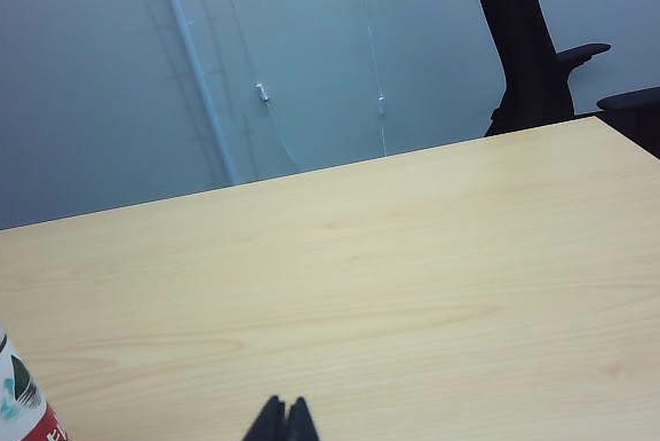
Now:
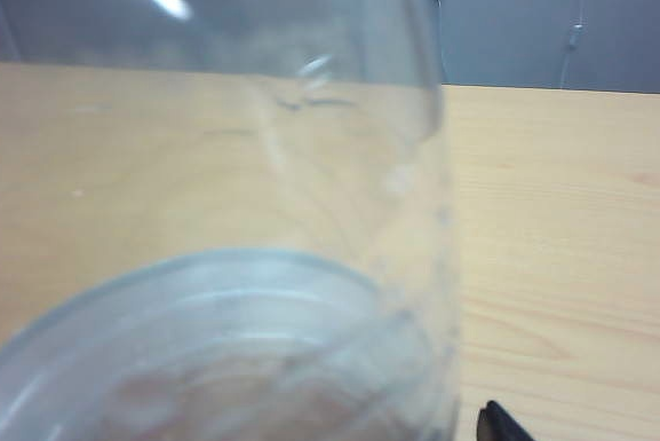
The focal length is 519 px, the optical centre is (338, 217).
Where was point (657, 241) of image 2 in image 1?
[325, 264]
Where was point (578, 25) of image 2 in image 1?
[381, 97]
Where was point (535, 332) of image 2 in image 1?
[234, 339]
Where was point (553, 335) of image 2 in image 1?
[243, 338]
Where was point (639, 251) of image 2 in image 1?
[312, 274]
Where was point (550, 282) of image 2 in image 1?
[253, 308]
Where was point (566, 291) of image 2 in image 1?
[260, 310]
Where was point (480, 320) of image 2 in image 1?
[204, 342]
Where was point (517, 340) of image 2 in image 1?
[222, 347]
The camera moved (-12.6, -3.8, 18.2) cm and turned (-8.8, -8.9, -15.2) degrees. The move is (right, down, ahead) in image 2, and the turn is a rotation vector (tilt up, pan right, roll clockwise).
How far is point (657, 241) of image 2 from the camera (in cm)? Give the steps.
Match in image 1: (325, 264)
Lens distortion: small
With the camera's turn undone = (325, 264) rotated by (8.8, 8.9, 15.2) degrees = (404, 191)
Disparity in x = 404 - 657 = -253 px
Pixels from centre = 404 - 338 = 66 px
Depth = (focal length * move right - pixels from centre * move ahead) / disparity = (519 * (-12.6) - 66 * 18.2) / (-253) = (-6539.4 - 1201.2) / (-253) = -7740.6 / (-253) = 30.6 cm
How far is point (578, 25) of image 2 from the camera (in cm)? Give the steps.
Match in image 1: (381, 97)
Lens distortion: small
With the camera's turn undone = (381, 97) rotated by (8.8, 8.9, 15.2) degrees = (511, 33)
Disparity in x = 511 - 578 = -67 px
Pixels from centre = 511 - 338 = 173 px
Depth = (focal length * move right - pixels from centre * move ahead) / disparity = (519 * (-12.6) - 173 * 18.2) / (-67) = (-6539.4 - 3148.6) / (-67) = -9688 / (-67) = 144.6 cm
